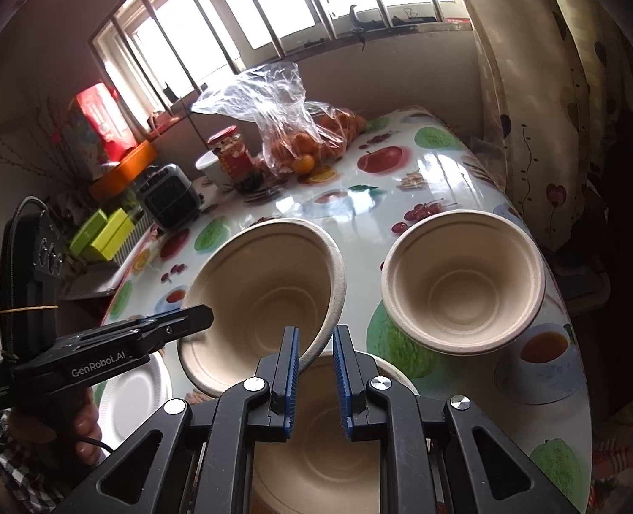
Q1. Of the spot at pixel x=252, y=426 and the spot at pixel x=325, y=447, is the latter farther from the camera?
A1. yes

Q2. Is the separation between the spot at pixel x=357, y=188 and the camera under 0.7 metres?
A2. yes

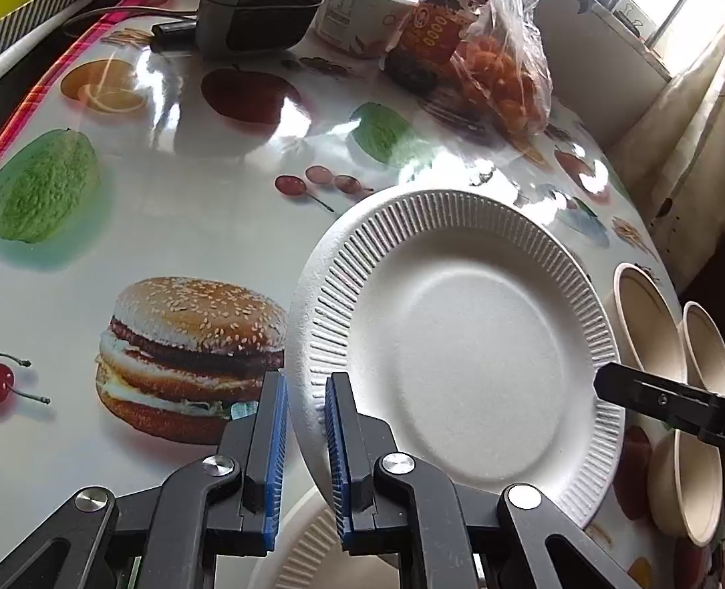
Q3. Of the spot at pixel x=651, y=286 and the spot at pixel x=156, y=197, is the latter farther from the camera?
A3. no

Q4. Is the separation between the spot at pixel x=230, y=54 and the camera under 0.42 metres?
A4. yes

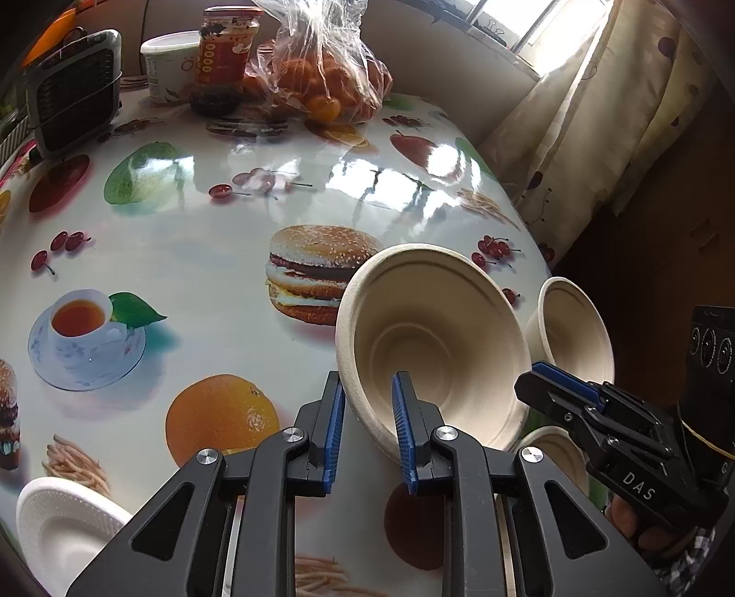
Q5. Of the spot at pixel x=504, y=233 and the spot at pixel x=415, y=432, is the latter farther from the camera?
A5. no

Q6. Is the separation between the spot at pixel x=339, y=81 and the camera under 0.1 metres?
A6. no

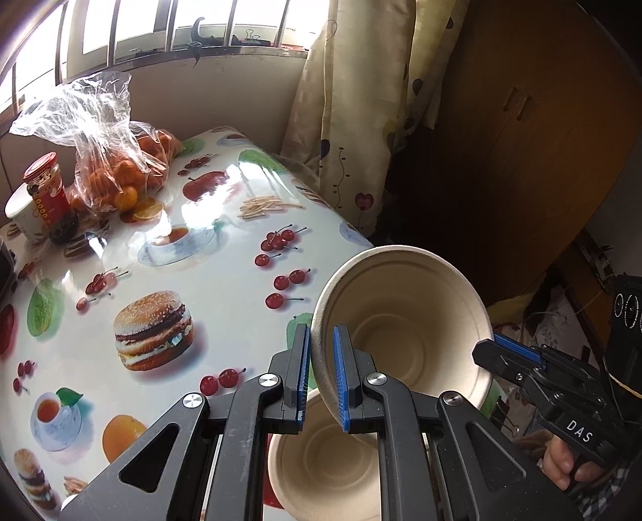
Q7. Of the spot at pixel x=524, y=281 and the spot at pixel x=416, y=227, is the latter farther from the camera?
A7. yes

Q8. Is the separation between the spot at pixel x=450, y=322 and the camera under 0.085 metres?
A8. no

